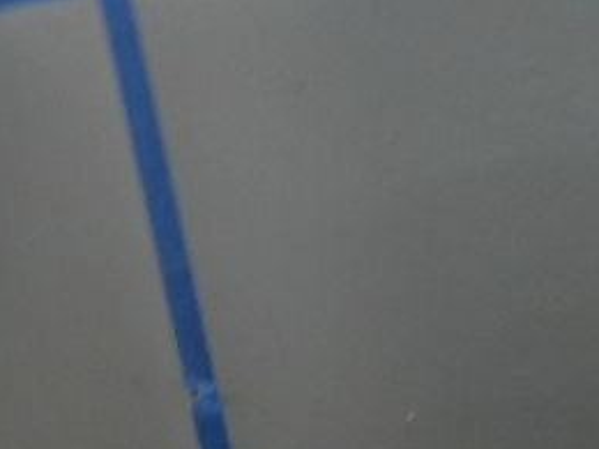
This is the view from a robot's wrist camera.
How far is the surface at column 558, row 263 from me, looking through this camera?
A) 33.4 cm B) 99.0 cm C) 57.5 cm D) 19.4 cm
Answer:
A
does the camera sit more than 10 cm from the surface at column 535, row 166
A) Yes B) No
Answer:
A
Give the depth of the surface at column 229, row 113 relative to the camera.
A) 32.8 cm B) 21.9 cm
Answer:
A
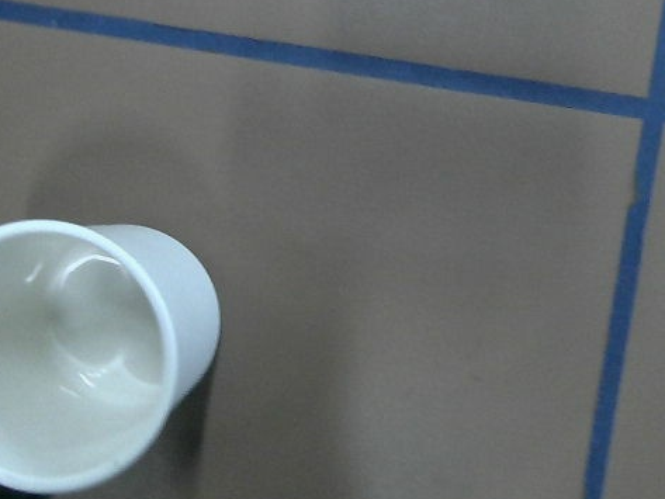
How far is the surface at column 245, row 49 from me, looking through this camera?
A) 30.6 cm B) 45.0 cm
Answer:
A
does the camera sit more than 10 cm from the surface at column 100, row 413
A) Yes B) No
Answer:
A
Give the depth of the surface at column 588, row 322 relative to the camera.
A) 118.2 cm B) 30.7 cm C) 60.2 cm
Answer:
B
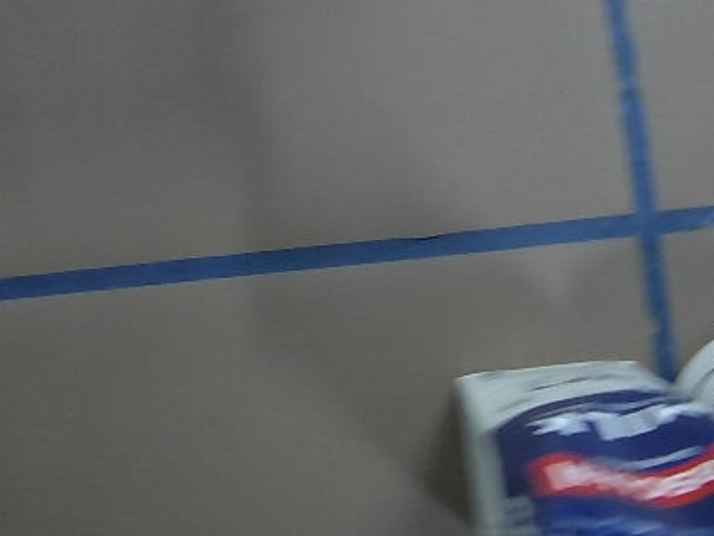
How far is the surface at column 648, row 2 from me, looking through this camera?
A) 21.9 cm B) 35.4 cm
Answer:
B
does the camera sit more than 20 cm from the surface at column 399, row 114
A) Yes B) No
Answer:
A
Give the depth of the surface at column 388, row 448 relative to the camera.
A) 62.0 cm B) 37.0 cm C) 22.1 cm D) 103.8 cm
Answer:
B
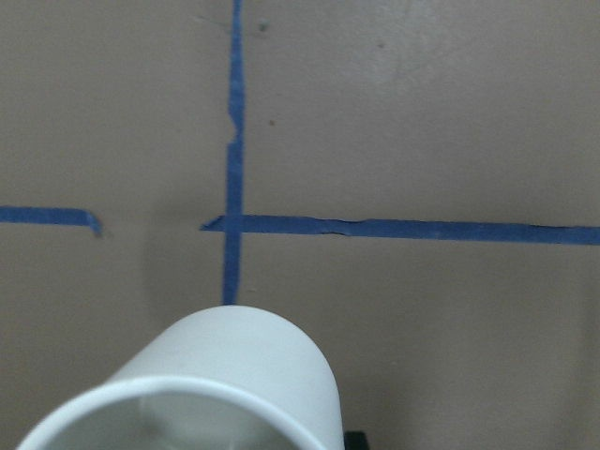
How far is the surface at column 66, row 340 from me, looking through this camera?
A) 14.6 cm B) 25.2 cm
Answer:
B
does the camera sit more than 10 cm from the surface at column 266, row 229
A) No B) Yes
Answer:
B
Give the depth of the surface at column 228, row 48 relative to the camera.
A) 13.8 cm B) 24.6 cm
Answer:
B
